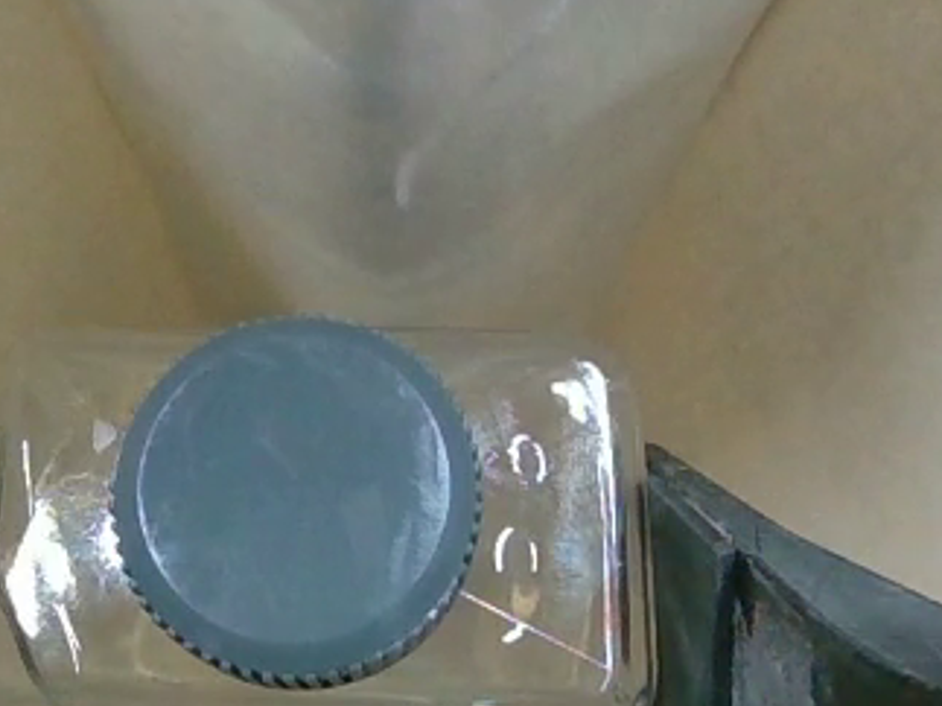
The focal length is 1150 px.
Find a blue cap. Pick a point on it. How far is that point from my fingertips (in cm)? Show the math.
Where the fingertips would meet: pixel (342, 454), depth ≈ 14.9 cm
Blue cap: pixel (296, 491), depth ≈ 11.1 cm
Forward = object depth - fingertip depth = 11.1 - 14.9 = -3.8 cm
Right of the fingertips ≈ -0.4 cm
Down from the fingertips ≈ -0.1 cm
Straight-line distance = sqrt(forward^2 + right^2 + down^2) = sqrt((-3.8)^2 + (-0.4)^2 + (-0.1)^2) = 3.8 cm
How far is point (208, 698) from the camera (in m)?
0.118
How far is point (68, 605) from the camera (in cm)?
12.0
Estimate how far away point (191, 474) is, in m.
0.111
